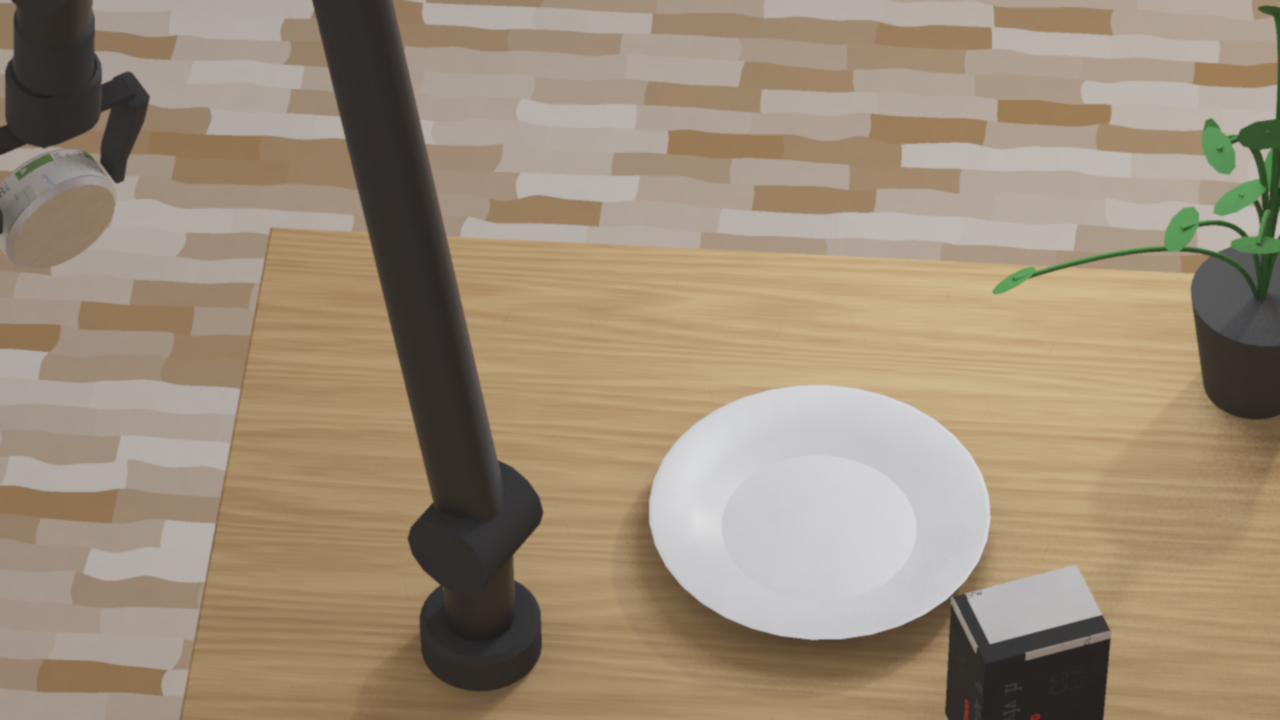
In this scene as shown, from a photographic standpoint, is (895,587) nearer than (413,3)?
Yes

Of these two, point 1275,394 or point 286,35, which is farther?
point 286,35

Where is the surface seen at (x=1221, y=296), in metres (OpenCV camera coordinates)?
(0.405, -0.044, 3.500)

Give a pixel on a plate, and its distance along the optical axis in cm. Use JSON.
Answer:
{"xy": [819, 512], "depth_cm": 348.1}

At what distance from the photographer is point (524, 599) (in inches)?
133.36

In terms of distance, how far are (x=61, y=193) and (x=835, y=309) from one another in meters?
0.609

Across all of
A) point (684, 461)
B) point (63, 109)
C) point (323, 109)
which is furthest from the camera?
point (323, 109)

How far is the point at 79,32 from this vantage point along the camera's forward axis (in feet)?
10.457

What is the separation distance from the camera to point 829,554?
3.454 metres

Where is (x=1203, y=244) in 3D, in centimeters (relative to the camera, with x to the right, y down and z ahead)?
(51.4, -10.5, 458.7)

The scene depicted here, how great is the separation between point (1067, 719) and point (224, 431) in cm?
136.4

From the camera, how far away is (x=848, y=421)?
11.570ft

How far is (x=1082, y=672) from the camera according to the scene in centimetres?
321.6

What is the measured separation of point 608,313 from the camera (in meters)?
3.620

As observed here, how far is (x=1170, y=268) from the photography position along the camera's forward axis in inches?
179.76

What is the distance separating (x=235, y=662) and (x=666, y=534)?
30.8 centimetres

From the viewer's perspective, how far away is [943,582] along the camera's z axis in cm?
341.6

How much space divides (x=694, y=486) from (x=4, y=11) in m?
1.540
